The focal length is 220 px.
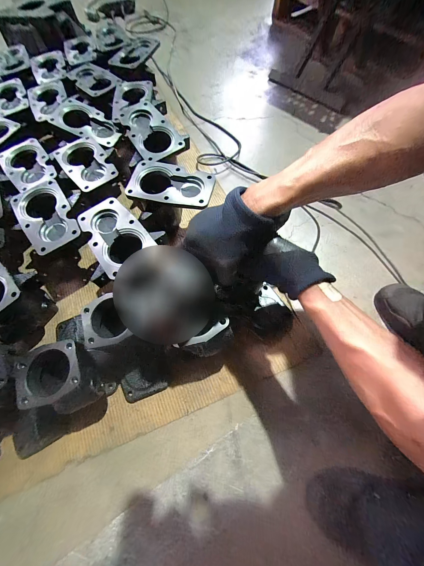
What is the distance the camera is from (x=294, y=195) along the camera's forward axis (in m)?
0.26

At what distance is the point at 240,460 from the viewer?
0.40 m

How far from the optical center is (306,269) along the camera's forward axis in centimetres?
28.2

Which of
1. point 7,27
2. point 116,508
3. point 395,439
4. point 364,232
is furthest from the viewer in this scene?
point 7,27

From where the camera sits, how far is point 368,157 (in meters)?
0.24

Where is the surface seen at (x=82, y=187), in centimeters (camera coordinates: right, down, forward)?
(-30.4, -21.8, 49.2)

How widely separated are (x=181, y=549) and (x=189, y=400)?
21.7 cm

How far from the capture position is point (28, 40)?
795 millimetres

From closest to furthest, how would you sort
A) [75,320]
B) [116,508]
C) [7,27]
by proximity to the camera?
[116,508]
[75,320]
[7,27]

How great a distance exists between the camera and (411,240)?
589 mm

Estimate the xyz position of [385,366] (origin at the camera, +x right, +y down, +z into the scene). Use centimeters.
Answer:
(17.1, 8.4, 23.5)

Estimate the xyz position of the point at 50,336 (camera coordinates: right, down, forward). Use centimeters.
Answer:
(-37.1, 12.2, 47.3)

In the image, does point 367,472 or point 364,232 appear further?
point 364,232

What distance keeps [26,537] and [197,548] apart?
11.36 inches

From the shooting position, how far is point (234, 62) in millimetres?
943

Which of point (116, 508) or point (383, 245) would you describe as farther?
point (383, 245)

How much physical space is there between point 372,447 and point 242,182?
2.157 feet

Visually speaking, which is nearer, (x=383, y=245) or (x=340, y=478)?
(x=340, y=478)

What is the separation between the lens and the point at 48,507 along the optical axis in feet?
1.17

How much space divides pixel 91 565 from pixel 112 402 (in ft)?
0.77

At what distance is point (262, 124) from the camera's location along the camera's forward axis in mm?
766

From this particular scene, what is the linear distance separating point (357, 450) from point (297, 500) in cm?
13.2

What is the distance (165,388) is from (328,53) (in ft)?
3.95
